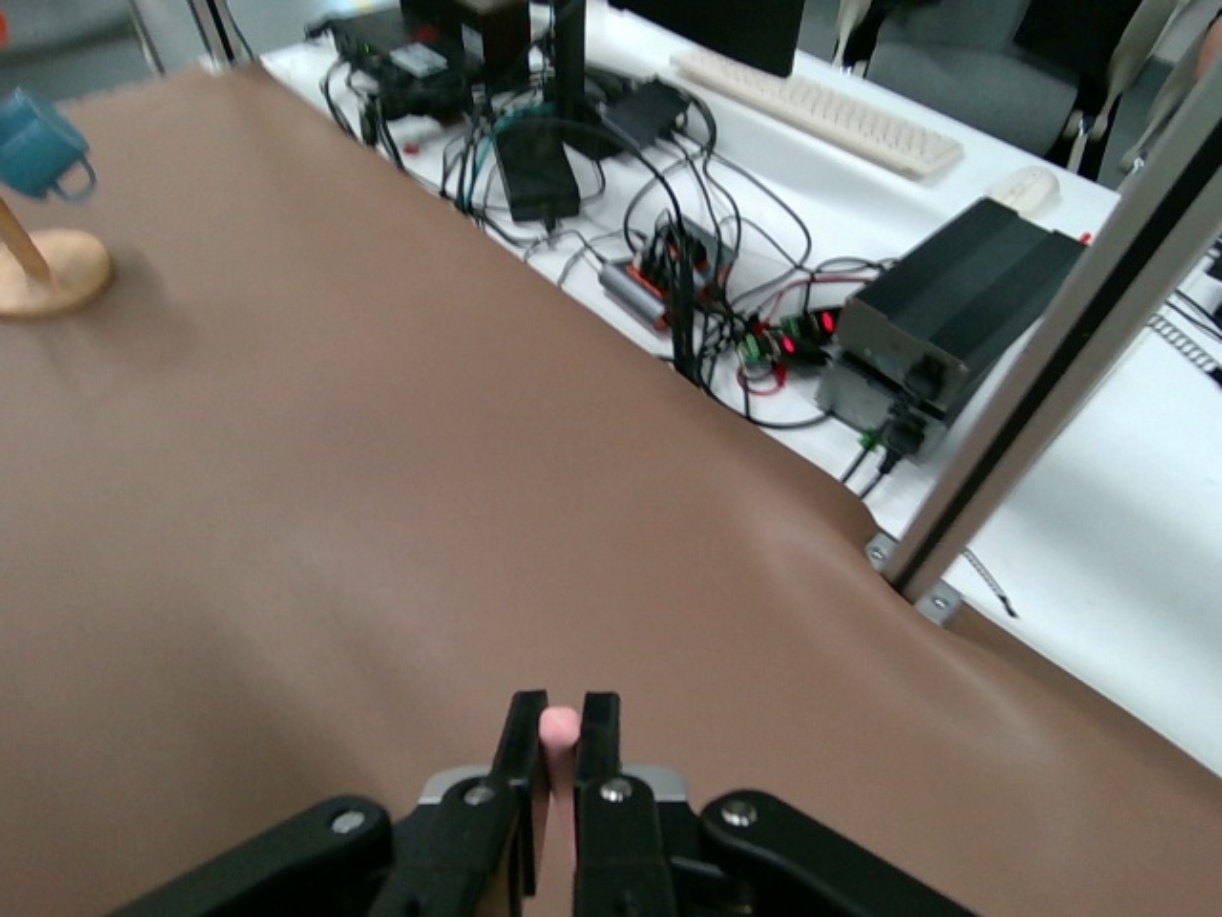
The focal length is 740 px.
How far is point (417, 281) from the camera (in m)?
0.792
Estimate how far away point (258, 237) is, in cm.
82.9
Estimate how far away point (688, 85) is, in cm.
109.9
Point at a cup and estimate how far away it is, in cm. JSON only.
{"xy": [44, 148], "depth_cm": 68.7}
